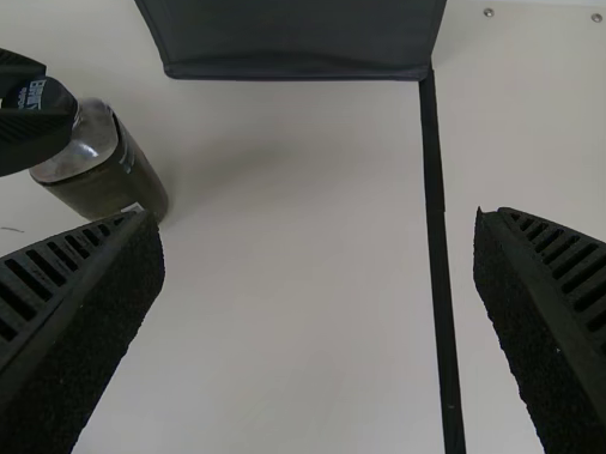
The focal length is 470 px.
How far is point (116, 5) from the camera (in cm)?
56.9
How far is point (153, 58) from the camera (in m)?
0.537
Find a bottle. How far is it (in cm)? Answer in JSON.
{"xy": [111, 171], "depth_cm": 32.7}
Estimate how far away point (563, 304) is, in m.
0.080
